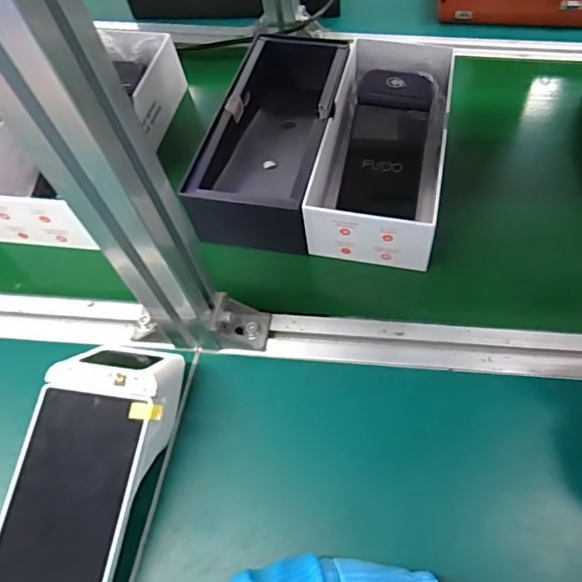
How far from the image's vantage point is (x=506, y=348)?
418mm

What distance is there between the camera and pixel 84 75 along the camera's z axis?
24.0 centimetres

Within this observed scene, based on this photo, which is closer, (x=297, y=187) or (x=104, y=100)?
(x=104, y=100)

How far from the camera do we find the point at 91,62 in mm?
241

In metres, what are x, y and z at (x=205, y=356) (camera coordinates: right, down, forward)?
(-0.068, 0.053, 0.457)

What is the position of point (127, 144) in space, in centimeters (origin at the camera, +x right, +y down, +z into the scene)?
(-8.4, -7.9, 27.8)

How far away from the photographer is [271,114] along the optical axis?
1.898 feet

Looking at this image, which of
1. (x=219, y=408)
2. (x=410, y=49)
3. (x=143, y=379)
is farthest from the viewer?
(x=410, y=49)

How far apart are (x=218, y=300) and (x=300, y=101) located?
0.299 meters

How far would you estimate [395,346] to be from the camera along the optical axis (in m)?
0.437

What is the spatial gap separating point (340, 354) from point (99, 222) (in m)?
0.223

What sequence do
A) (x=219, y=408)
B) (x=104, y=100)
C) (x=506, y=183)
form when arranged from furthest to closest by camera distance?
(x=506, y=183) > (x=219, y=408) > (x=104, y=100)

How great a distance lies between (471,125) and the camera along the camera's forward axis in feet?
2.506

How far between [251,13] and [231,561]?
672 mm

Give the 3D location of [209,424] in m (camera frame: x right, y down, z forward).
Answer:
(-0.059, 0.102, 0.424)

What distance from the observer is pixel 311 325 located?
0.459m

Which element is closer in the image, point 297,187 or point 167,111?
point 297,187

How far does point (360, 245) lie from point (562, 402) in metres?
0.216

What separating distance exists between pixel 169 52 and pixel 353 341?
0.406m

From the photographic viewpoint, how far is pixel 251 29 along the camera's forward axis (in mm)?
677

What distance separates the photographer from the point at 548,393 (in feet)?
1.292

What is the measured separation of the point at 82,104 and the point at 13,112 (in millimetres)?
30

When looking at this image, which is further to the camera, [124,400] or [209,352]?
[209,352]
